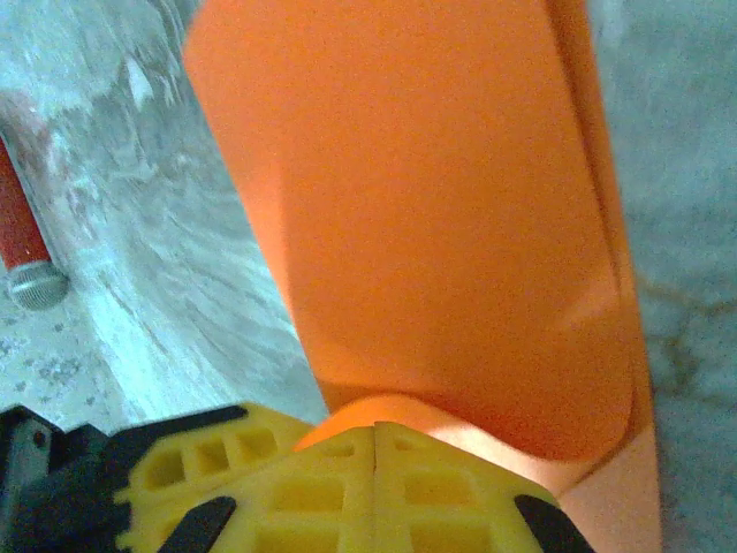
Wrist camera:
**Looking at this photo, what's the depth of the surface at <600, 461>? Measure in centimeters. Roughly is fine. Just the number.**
8

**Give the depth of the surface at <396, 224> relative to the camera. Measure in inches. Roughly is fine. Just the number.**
4

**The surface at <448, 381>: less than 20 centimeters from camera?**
Yes

